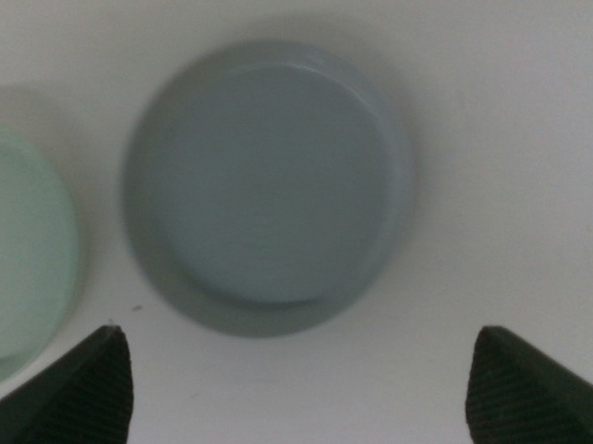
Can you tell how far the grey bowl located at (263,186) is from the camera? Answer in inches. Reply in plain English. The grey bowl located at (263,186) has a depth from the camera of 14.0 inches.
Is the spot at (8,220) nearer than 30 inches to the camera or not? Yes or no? Yes.
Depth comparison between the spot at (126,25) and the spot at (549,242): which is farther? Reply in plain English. Comparing the spot at (549,242) and the spot at (126,25), the more distant object is the spot at (126,25).
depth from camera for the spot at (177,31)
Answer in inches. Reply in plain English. Along the camera's viewing axis, the spot at (177,31) is 14.8 inches out.
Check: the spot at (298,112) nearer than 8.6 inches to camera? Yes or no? No.
